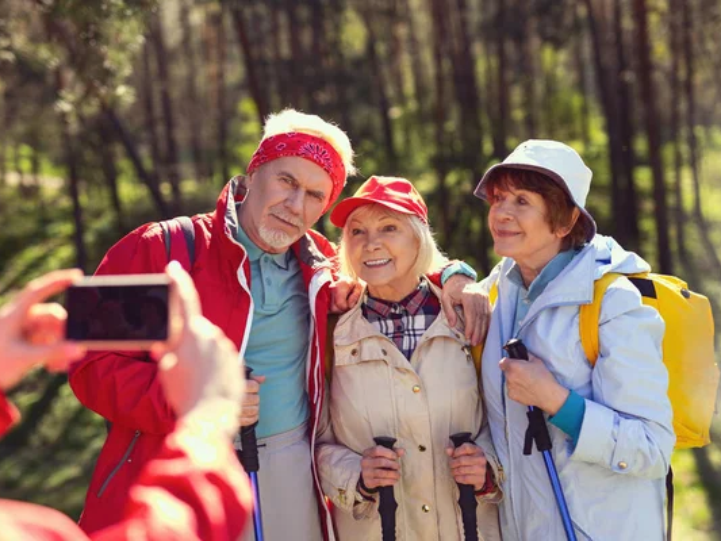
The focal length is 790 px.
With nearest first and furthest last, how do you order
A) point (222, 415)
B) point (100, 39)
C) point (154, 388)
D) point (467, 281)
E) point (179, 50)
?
1. point (222, 415)
2. point (154, 388)
3. point (467, 281)
4. point (100, 39)
5. point (179, 50)

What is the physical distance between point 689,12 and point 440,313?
718 inches

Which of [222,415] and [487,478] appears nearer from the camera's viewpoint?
[222,415]

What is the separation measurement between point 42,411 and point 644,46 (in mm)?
11476

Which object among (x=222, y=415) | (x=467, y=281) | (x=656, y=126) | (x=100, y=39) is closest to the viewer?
(x=222, y=415)

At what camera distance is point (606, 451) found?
110 inches

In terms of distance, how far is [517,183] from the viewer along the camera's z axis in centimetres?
313

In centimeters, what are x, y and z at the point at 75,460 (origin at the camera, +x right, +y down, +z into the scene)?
(-429, 285, 1180)

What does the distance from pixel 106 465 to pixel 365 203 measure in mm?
1490

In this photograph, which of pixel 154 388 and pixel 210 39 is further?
pixel 210 39

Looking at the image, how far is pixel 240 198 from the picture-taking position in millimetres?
3607

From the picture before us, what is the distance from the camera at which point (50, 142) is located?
25079mm

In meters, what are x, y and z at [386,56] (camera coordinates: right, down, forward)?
(0.90, -7.52, 27.67)

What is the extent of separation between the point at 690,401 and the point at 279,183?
1863 millimetres

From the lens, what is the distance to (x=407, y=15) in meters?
27.6

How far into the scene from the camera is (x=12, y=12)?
42.6 ft

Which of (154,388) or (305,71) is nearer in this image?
(154,388)

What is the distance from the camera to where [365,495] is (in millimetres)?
3194

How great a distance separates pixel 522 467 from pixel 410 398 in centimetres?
51

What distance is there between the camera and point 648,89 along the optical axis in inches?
489

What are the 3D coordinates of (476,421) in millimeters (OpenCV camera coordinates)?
(489, 634, 3322)

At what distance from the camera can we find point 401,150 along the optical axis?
2458 cm

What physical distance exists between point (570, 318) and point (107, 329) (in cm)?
187
